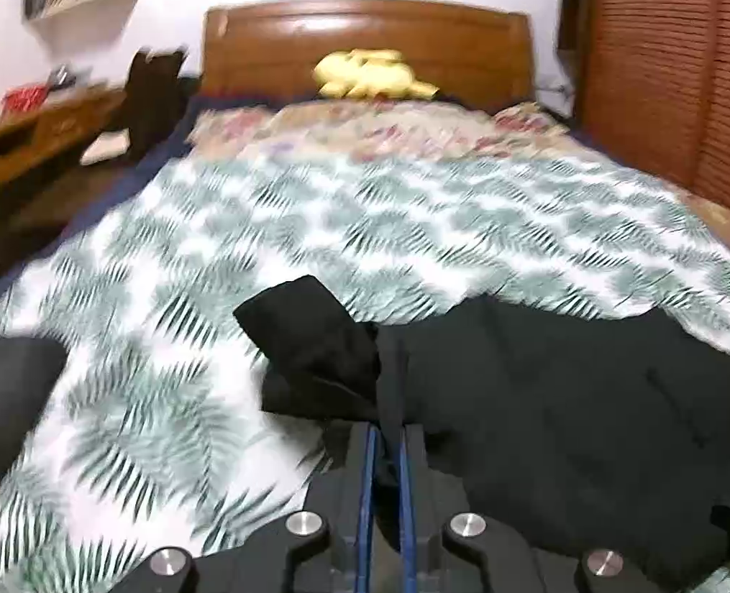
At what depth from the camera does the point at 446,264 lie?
581mm

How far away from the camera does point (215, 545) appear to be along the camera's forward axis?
234 mm

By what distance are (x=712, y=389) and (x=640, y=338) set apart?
113 mm

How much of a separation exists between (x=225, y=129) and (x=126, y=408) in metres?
1.256

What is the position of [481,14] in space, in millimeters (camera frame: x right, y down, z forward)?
(496, -1267, 1634)

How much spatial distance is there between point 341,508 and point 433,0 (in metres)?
2.059

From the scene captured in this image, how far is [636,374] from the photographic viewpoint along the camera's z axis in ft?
1.119

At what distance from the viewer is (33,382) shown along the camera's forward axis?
321mm

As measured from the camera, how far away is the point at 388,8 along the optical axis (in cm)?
160.8

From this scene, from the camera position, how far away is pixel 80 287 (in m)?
0.518

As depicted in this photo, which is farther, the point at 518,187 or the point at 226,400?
the point at 518,187

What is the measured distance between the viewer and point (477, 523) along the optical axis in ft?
0.252

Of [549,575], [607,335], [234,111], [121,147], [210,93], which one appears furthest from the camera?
[210,93]

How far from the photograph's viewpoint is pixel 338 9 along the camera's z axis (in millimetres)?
1601

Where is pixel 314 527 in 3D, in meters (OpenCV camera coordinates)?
(-0.010, 0.042, 0.073)

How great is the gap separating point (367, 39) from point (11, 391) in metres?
1.799

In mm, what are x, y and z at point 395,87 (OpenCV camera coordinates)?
(109, -804, 1560)

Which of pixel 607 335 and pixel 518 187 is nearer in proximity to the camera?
pixel 607 335

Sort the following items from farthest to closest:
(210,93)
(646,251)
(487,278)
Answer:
(210,93) > (646,251) > (487,278)

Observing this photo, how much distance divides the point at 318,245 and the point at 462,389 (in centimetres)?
34.5

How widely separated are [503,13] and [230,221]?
1719 millimetres

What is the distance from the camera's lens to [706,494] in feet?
0.715
